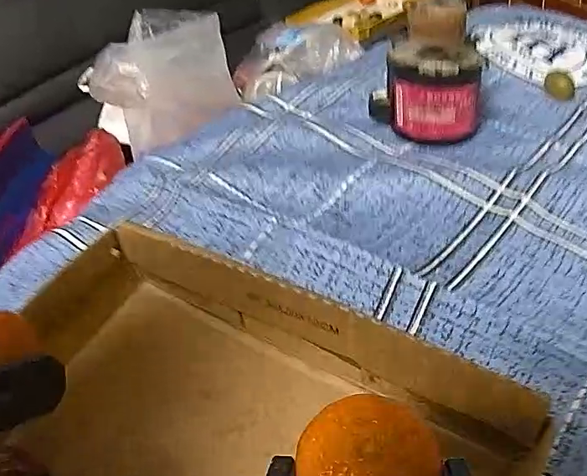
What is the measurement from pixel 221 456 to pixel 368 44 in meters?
0.905

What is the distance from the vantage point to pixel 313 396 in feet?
0.622

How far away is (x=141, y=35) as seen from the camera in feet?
2.431

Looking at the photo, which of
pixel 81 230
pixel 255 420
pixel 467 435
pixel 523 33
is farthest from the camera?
pixel 523 33

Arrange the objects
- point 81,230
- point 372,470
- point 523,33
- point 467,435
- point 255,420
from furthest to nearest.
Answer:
point 523,33, point 81,230, point 255,420, point 467,435, point 372,470

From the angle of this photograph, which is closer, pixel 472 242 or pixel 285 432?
pixel 285 432

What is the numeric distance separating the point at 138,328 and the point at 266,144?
0.465 ft

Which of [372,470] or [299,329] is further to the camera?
[299,329]

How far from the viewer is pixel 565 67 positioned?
367mm

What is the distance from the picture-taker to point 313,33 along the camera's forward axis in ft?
2.919

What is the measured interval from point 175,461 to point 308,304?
0.258ft

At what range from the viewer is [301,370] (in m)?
0.200

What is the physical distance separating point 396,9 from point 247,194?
3.021 feet

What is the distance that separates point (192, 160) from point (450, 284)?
0.582 ft

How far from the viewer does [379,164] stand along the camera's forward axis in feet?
0.950

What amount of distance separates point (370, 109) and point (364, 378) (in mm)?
198

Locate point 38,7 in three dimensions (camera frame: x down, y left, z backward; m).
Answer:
(-0.472, 0.506, -0.851)

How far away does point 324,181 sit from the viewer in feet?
0.930

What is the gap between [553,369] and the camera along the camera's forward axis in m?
0.177

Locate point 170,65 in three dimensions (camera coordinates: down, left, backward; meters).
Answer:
(-0.237, 0.169, -0.658)

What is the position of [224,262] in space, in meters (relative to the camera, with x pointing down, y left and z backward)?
(0.009, 0.027, -0.198)

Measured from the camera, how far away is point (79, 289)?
0.225 metres

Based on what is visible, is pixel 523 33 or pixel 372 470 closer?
pixel 372 470
